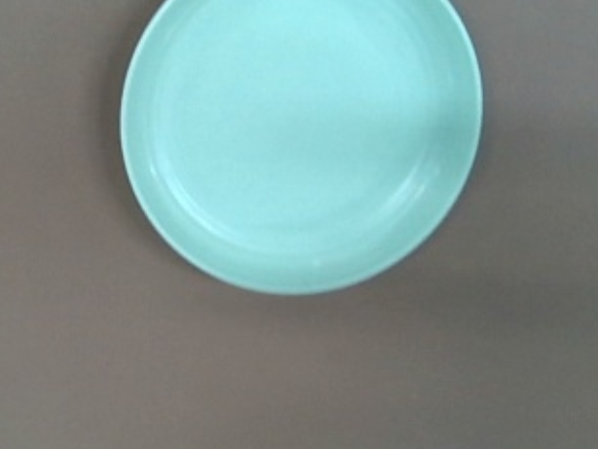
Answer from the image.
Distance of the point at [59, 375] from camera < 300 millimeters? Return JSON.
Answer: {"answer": false}
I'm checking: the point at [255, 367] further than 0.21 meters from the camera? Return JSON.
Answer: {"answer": true}
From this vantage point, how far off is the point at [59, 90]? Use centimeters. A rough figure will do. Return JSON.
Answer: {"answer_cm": 42}
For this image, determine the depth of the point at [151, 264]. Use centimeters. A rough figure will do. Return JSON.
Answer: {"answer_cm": 46}
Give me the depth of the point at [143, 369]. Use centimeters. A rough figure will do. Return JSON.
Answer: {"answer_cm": 48}
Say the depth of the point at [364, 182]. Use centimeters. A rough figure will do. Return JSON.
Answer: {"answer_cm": 46}
